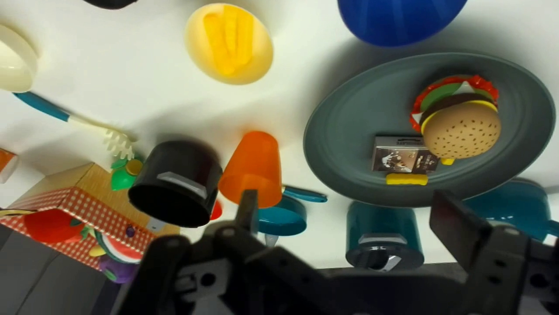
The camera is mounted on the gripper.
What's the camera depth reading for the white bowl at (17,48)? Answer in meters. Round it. About 0.34 meters.
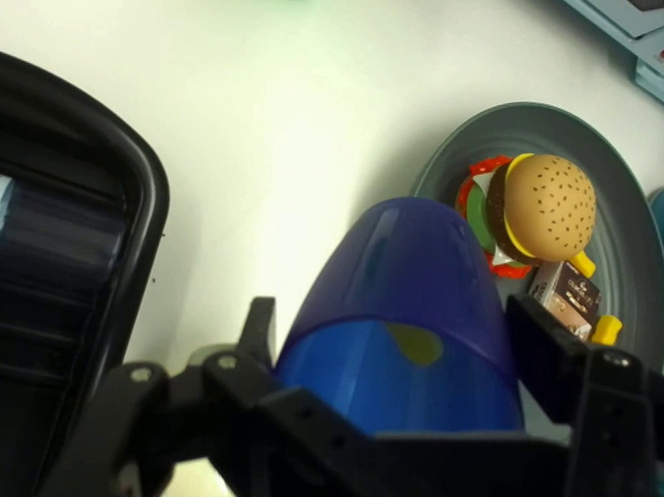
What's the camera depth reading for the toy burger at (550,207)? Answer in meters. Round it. About 0.32 meters.
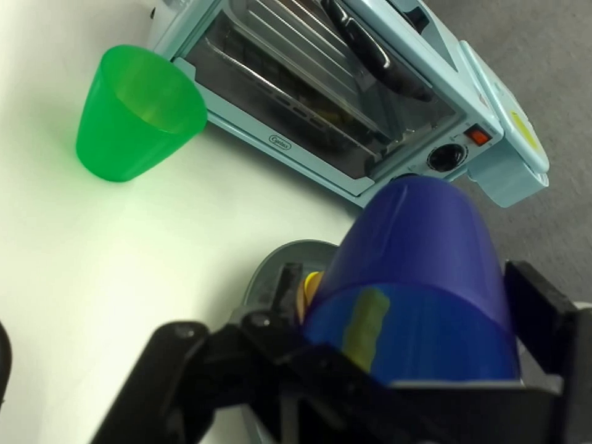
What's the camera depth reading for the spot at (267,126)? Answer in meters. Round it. About 0.47 meters.
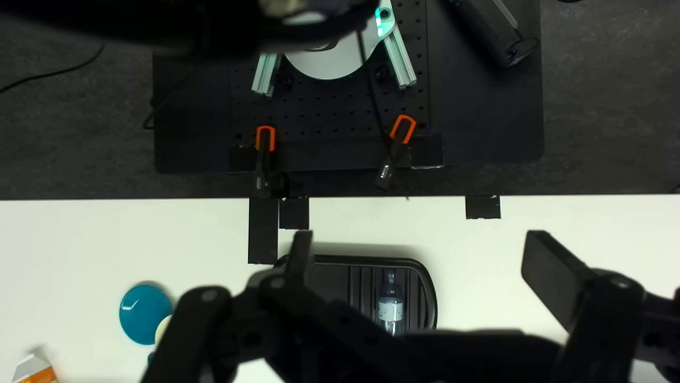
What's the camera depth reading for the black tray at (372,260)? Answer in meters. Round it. About 0.58 meters.
